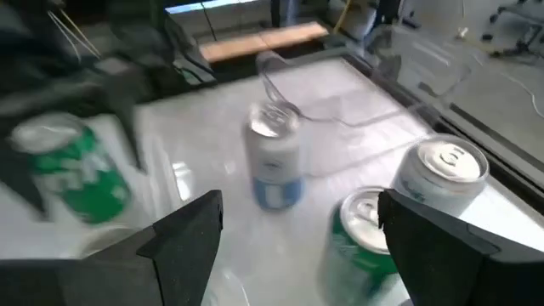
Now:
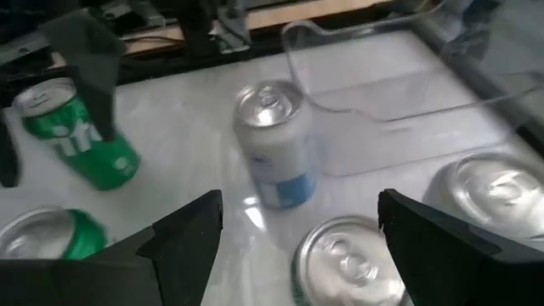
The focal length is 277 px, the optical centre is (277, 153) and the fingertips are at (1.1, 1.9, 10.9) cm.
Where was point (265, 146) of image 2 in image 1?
[278, 152]
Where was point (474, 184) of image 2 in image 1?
[434, 156]
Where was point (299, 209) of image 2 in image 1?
[296, 207]
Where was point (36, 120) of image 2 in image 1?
[45, 154]
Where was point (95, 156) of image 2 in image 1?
[94, 187]
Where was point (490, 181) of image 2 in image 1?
[442, 153]
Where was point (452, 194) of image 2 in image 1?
[424, 164]
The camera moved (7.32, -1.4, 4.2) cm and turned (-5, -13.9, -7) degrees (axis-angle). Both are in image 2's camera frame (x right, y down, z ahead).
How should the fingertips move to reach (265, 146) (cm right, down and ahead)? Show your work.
In image 1: (278, 152)
Lens distortion: small
With the camera's turn undone = (278, 152) rotated by (5, 13.9, 7) degrees = (348, 132)
Shift in x = 348 - 265 = 83 px
Pixels from centre = 348 - 277 = 71 px
Depth = (focal length * move right - pixels from centre * move ahead) / shift = (277 * 7.32 - 71 * 4.2) / 83 = (2027.64 - 298.2) / 83 = 1729.44 / 83 = 20.8 cm
Right of the camera = (x - centre x) * depth / focal length = (265 - 277) * 20.8 / 277 = -0.9 cm
Down from the camera = (y - centre y) * depth / focal length = (146 - 153) * 20.8 / 277 = -0.5 cm
From the fingertips = (right, down, depth) - fingertips = (-0.9, -0.5, 20.8) - (1.1, 1.9, 10.9) = (-2.0, -2.4, 9.9) cm
If I closed now, would that point be between the fingertips? no
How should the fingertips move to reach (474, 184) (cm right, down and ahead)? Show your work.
In image 1: (434, 156)
Lens distortion: small
With the camera's turn undone = (434, 156) rotated by (5, 13.9, 7) degrees = (539, 158)
Shift in x = 539 - 474 = 65 px
Pixels from centre = 539 - 277 = 262 px
Depth = (focal length * move right - pixels from centre * move ahead) / shift = (277 * 7.32 - 262 * 4.2) / 65 = (2027.64 - 1100.4) / 65 = 927.24 / 65 = 14.3 cm
Right of the camera = (x - centre x) * depth / focal length = (474 - 277) * 14.3 / 277 = 10.2 cm
Down from the camera = (y - centre y) * depth / focal length = (184 - 153) * 14.3 / 277 = 1.6 cm
From the fingertips = (right, down, depth) - fingertips = (10.2, 1.6, 14.3) - (1.1, 1.9, 10.9) = (9.1, -0.3, 3.4) cm
If I closed now, would that point be between the fingertips? no
